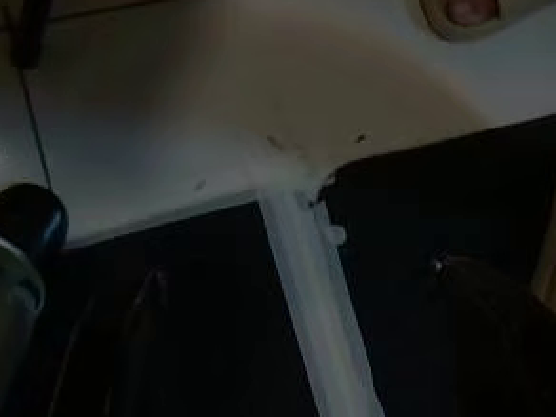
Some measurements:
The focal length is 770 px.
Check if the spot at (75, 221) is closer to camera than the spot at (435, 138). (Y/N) Y
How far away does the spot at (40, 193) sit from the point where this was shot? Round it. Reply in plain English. The estimated depth of the spot at (40, 193) from the camera is 24 inches.
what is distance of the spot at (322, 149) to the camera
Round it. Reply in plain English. The depth of the spot at (322, 149) is 28 inches.
